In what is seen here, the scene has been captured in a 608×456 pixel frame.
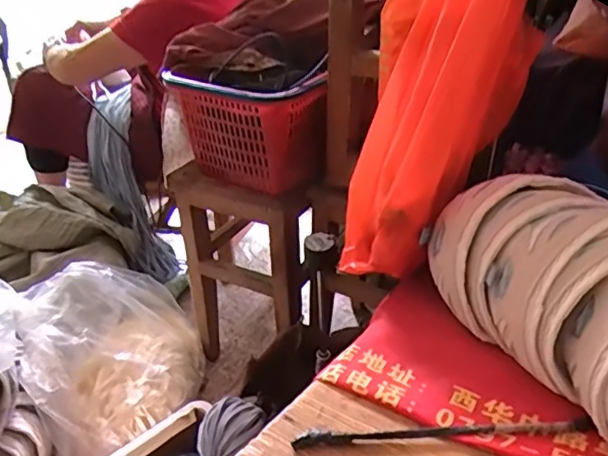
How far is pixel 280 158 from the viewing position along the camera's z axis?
2.693ft

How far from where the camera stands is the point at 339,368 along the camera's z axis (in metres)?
0.486

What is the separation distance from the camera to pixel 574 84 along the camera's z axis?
0.700 metres

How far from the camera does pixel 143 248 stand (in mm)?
1375

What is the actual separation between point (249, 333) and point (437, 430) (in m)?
0.819

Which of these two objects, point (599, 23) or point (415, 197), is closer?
point (415, 197)

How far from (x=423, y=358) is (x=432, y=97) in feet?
0.743

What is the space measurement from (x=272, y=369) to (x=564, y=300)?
512 millimetres

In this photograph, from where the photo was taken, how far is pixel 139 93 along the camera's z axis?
1.312 metres

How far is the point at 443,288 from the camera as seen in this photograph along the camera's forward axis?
1.678 ft

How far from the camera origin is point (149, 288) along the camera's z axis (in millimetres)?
1100

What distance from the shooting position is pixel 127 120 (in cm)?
129.7

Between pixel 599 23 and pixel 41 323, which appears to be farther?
pixel 41 323

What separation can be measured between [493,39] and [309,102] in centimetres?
36.7

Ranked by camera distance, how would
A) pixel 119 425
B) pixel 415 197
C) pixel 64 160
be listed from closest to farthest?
pixel 415 197, pixel 119 425, pixel 64 160

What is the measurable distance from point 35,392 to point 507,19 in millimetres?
829

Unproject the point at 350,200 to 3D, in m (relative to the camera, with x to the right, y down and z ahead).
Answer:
(0.048, -0.028, 0.579)

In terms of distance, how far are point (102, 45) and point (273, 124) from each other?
62.4 cm

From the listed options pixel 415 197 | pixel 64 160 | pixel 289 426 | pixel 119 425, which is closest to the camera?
pixel 289 426

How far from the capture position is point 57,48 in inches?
48.27

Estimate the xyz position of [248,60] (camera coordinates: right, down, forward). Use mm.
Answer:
(-89, -267, 889)

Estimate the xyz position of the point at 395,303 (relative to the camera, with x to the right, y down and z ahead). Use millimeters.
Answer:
(90, 75, 558)
